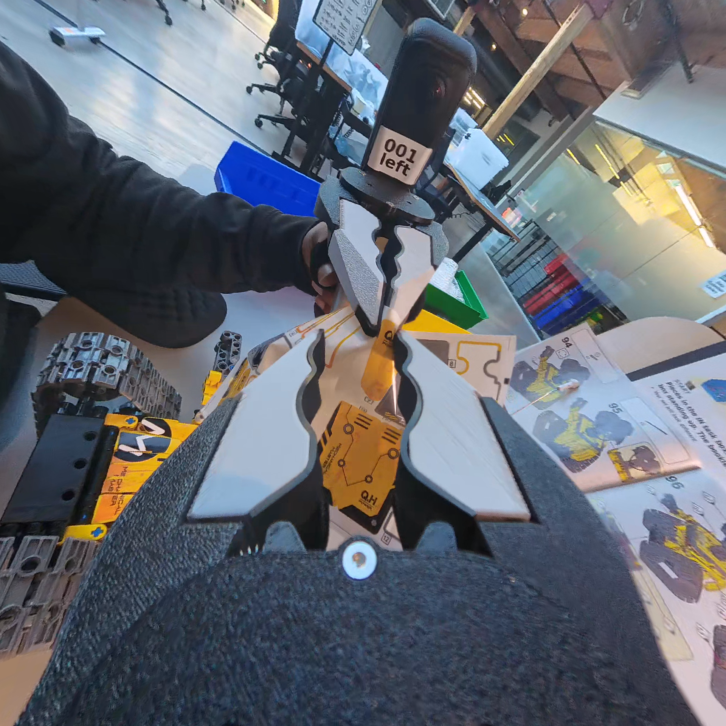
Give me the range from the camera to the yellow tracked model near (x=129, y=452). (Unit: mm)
Close to 188 mm.
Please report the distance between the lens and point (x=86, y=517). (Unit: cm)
Estimated at 16.1 cm.
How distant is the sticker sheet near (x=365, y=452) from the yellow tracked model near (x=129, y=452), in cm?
Around 15.3 cm, point to point.
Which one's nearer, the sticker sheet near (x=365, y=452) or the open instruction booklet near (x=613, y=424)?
Pretty sure it's the sticker sheet.
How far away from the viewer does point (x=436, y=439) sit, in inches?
Maybe 3.1 in.
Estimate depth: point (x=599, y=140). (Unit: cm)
About 469.4 cm.
